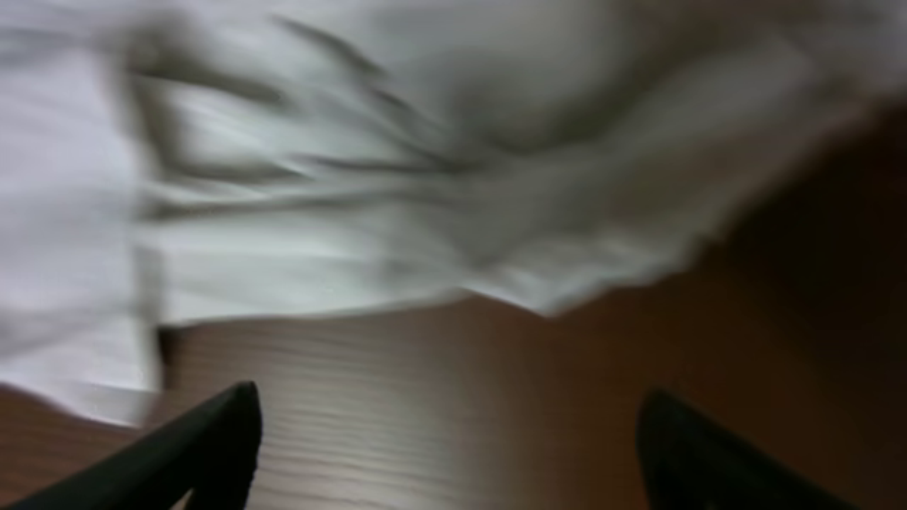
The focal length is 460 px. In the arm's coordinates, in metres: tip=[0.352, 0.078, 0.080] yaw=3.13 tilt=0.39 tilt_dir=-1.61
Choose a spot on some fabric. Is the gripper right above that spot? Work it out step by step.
Fabric: at (281, 156)
Spot straight below the gripper: (447, 329)
Offset right in the image ≈ -0.063 m
Offset up in the image ≈ 0.067 m
Image right, in the arm's axes = (cos(yaw), sin(yaw)) = (cos(3.13), sin(3.13)) = (-1.000, 0.012)
Image up, in the arm's axes = (-sin(yaw), cos(yaw)) = (-0.012, -1.000)
Move = offset right × image right + offset up × image up = -0.063 × (-1.000, 0.012) + 0.067 × (-0.012, -1.000) = (0.062, -0.068) m
Target = tip + move = (0.352, 0.078) + (0.062, -0.068) = (0.414, 0.010) m
Length of the move = √(0.062² + (-0.068)²) = 0.092 m
Lined up (within 0.02 m)? 0.092 ≥ 0.02, so no
